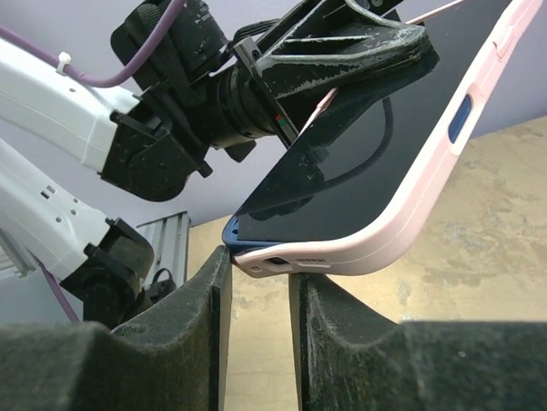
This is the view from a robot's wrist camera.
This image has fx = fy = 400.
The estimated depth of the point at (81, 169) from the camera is 65.3 cm.
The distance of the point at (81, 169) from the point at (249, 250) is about 62.3 cm.
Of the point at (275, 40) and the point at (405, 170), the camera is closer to the point at (405, 170).
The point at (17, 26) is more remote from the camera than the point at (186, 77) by 25.8 cm.
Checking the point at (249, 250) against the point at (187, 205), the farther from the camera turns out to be the point at (187, 205).
